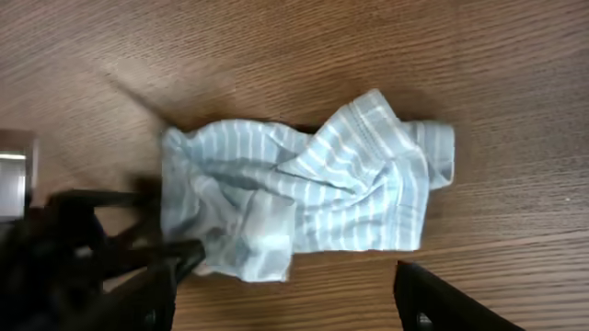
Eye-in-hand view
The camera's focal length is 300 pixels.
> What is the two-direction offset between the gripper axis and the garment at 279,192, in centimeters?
1 cm to the left; 4 cm down.
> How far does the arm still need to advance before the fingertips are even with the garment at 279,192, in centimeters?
12 cm.
